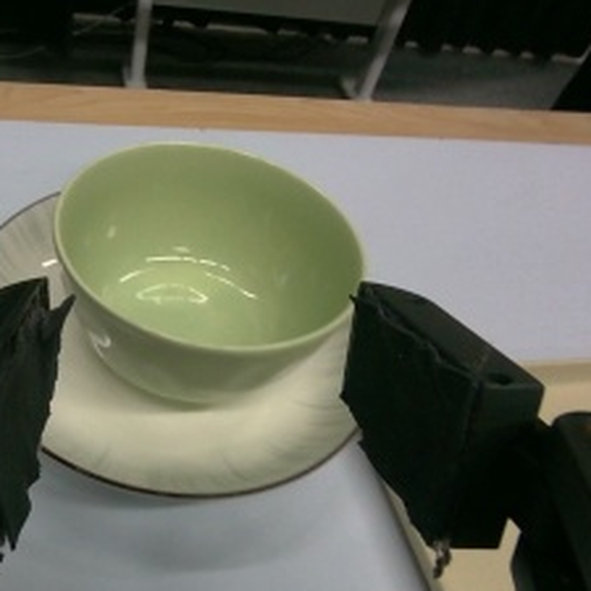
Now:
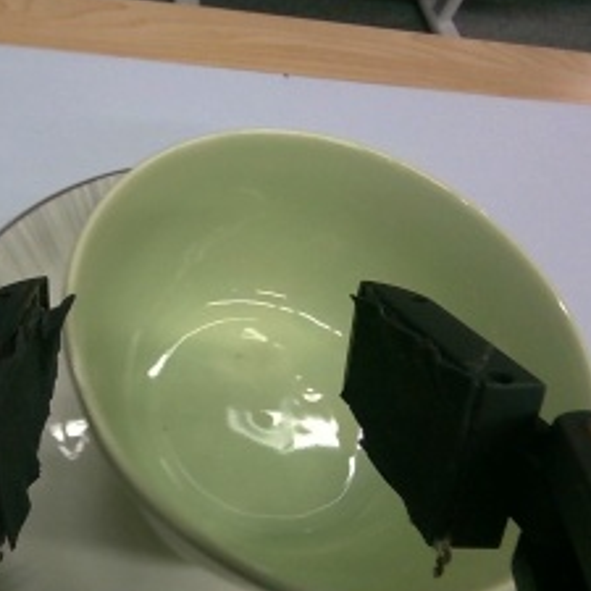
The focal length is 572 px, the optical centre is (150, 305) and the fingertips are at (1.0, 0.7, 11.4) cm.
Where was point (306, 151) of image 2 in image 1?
[201, 155]
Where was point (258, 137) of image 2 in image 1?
[168, 147]
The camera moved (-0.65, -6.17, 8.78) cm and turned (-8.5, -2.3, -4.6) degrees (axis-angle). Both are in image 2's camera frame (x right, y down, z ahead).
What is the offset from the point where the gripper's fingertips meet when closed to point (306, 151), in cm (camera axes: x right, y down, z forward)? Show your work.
In image 1: (201, 155)
Lens distortion: small
Corrected for the turn = (201, 155) rotated by (8.5, 2.3, 4.6) degrees = (244, 65)
Parallax in y = 65 - 151 = -86 px
Pixels from centre = 65 - 305 = -240 px
Depth = (focal length * move down - pixels from centre * move ahead) / parallax = (572 * (-6.17) - (-240) * 8.78) / (-86) = (-3529.24 - (-2107.2)) / (-86) = -1422.04 / (-86) = 16.5 cm
Right of the camera = (x - centre x) * depth / focal length = (306 - 150) * 16.5 / 572 = 4.5 cm
Down from the camera = (y - centre y) * depth / focal length = (151 - 305) * 16.5 / 572 = -4.4 cm
Offset = (right, down, depth) - fingertips = (4.5, -4.4, 16.5) - (1.0, 0.7, 11.4) = (3.5, -5.1, 5.1) cm
Would closing now pinch that exact spot? no
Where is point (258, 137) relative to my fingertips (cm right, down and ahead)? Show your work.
In image 1: (168, 147)
Lens distortion: small
Corrected for the turn = (168, 147) rotated by (8.5, 2.3, 4.6) degrees = (210, 54)
Parallax in y = 54 - 137 = -83 px
Pixels from centre = 54 - 305 = -251 px
Depth = (focal length * move down - pixels from centre * move ahead) / parallax = (572 * (-6.17) - (-251) * 8.78) / (-83) = (-3529.24 - (-2203.78)) / (-83) = -1325.46 / (-83) = 16.0 cm
Right of the camera = (x - centre x) * depth / focal length = (258 - 150) * 16.0 / 572 = 3.0 cm
Down from the camera = (y - centre y) * depth / focal length = (137 - 305) * 16.0 / 572 = -4.7 cm
Offset = (right, down, depth) - fingertips = (3.0, -4.7, 16.0) - (1.0, 0.7, 11.4) = (2.0, -5.4, 4.6) cm
Would closing now pinch that exact spot? no
